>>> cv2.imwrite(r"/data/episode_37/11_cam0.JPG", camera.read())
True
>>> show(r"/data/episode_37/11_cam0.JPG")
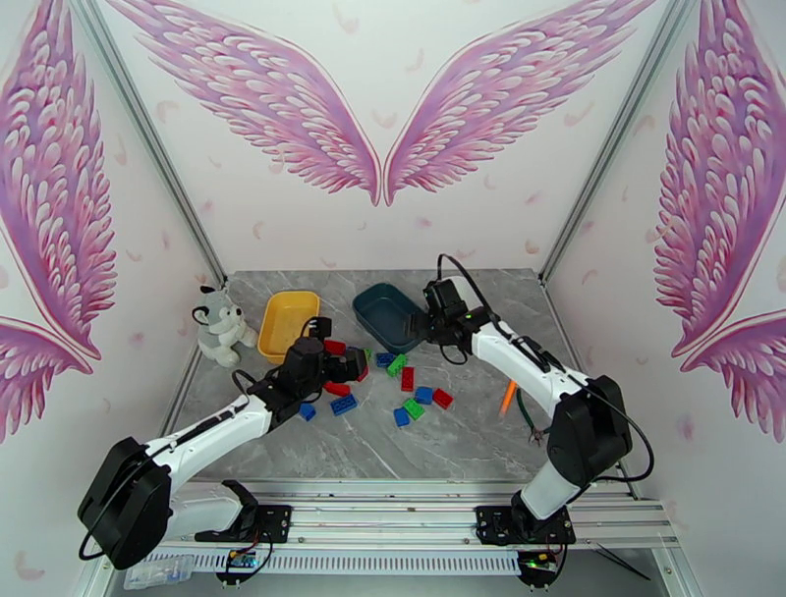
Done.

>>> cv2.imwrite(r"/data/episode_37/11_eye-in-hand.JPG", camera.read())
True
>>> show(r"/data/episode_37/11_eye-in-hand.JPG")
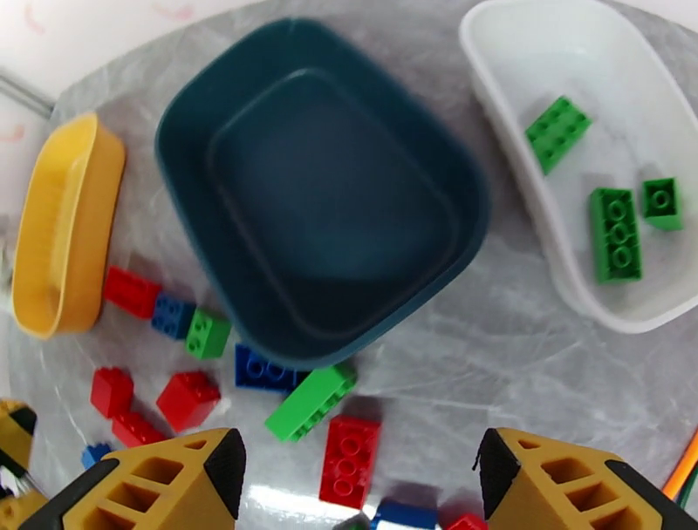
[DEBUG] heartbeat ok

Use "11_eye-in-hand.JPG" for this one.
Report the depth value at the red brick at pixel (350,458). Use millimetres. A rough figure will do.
From the lens, the red brick at pixel (350,458) is about 217 millimetres away.
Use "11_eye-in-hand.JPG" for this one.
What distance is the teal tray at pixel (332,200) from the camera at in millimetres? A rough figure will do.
The teal tray at pixel (332,200) is at a depth of 267 millimetres.
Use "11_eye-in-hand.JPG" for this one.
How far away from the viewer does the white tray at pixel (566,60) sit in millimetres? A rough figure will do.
Looking through the camera, the white tray at pixel (566,60) is about 240 millimetres away.
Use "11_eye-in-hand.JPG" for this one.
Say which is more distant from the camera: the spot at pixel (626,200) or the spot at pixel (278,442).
Comparing how far the spot at pixel (626,200) and the spot at pixel (278,442) are from the camera, the farther is the spot at pixel (278,442).
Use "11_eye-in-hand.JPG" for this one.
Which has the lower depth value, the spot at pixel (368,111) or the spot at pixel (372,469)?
Of the two, the spot at pixel (368,111) and the spot at pixel (372,469), the one nearest the camera is the spot at pixel (372,469).
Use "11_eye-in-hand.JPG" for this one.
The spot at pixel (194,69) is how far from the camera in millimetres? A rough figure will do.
From where the picture was taken, the spot at pixel (194,69) is about 339 millimetres away.
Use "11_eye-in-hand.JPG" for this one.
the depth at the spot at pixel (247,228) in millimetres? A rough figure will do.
Looking through the camera, the spot at pixel (247,228) is about 279 millimetres away.
